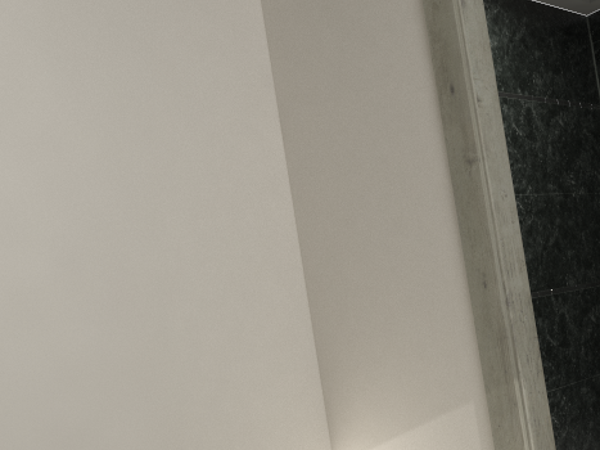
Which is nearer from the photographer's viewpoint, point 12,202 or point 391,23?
point 12,202

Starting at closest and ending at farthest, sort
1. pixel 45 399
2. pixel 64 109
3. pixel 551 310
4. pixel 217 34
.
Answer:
pixel 45 399 < pixel 64 109 < pixel 217 34 < pixel 551 310

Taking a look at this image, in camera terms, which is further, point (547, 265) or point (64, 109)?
point (547, 265)

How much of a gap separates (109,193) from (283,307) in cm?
87

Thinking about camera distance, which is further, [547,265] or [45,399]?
[547,265]

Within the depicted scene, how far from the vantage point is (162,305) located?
13.8 feet

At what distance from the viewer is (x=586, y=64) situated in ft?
23.0

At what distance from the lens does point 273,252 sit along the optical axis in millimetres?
4654

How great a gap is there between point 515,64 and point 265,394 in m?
2.77

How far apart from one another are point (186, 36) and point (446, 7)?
41.2 inches

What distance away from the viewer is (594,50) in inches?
280

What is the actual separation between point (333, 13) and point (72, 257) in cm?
137

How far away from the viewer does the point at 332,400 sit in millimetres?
4674

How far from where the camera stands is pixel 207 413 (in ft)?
14.0

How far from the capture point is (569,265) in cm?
643

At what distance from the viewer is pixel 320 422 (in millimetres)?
4681

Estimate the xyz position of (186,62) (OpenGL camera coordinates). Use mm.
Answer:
(-403, 609, -4496)

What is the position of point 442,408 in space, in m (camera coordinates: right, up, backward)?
(0.51, -0.68, -4.18)

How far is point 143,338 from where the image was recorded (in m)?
4.12

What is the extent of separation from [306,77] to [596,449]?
2996 mm

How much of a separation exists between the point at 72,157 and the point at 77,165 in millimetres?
30

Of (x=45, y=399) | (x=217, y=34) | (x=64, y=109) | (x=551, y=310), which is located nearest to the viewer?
(x=45, y=399)

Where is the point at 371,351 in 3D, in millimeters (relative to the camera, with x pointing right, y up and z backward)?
(274, -494, -4468)
